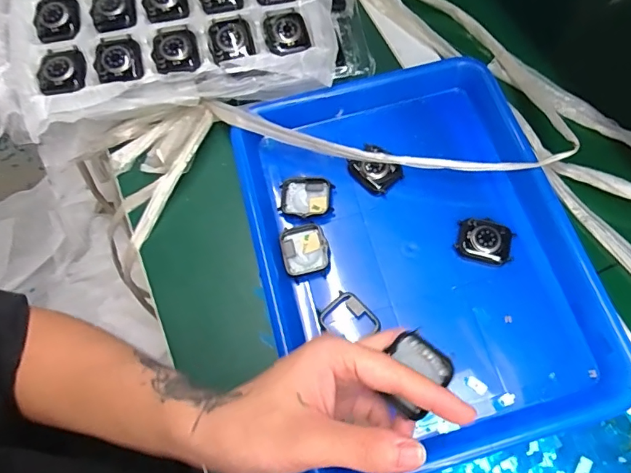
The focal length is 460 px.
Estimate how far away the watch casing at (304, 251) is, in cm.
38.6
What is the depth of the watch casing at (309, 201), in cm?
40.8
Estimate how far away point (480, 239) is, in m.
0.379
